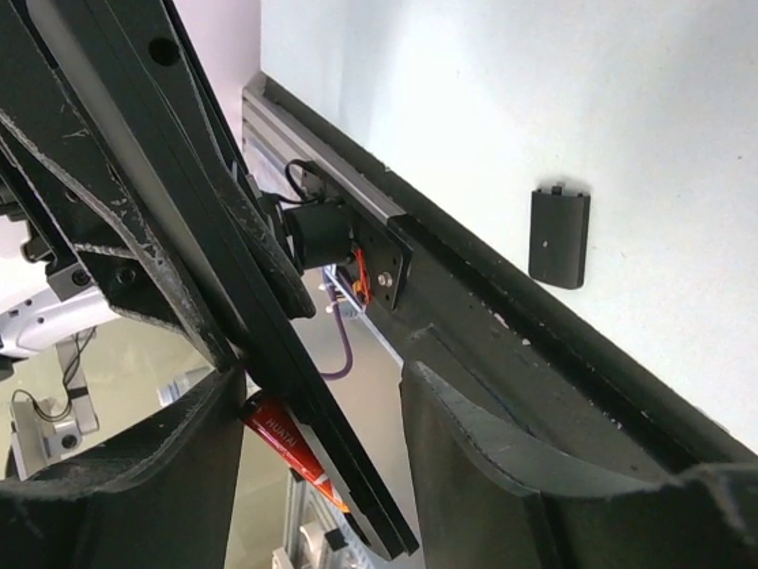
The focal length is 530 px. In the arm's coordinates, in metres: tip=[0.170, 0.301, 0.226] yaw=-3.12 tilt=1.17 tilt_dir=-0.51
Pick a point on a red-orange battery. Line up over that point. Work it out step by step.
Red-orange battery: pixel (290, 445)
Spot straight below the gripper: (748, 257)
Error right in the image ~ 0.014 m (as if seen from straight overhead; perspective puts the point's pixel left of the landing spot)
Error up in the image ~ -0.013 m
Image right, in the arm's axes = (cos(yaw), sin(yaw)) = (cos(-3.12), sin(-3.12)) = (-1.000, -0.022)
Image up, in the arm's axes = (-sin(yaw), cos(yaw)) = (0.022, -1.000)
Move = error right * image right + error up * image up = 0.014 * (-1.000, -0.022) + (-0.013) * (0.022, -1.000) = (-0.014, 0.013) m
New position = tip + move = (0.170, 0.301) + (-0.014, 0.013) = (0.156, 0.314) m
Distance to move = sqrt((-0.014)**2 + 0.013**2) = 0.019 m
Lined up before moving (within 0.02 m)? 0.019 < 0.02, so yes
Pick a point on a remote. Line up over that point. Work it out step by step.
Remote: pixel (212, 260)
Spot straight below the gripper: (748, 257)
Error right in the image ~ 0.015 m (as if seen from straight overhead; perspective puts the point's pixel left of the landing spot)
Error up in the image ~ 0.040 m
Image right, in the arm's axes = (cos(yaw), sin(yaw)) = (cos(-3.12), sin(-3.12)) = (-1.000, -0.022)
Image up, in the arm's axes = (-sin(yaw), cos(yaw)) = (0.022, -1.000)
Move = error right * image right + error up * image up = 0.015 * (-1.000, -0.022) + 0.040 * (0.022, -1.000) = (-0.014, -0.040) m
New position = tip + move = (0.170, 0.301) + (-0.014, -0.040) = (0.156, 0.261) m
Distance to move = sqrt((-0.014)**2 + (-0.040)**2) = 0.042 m
Lined up before moving (within 0.02 m)? 0.042 >= 0.02, so no
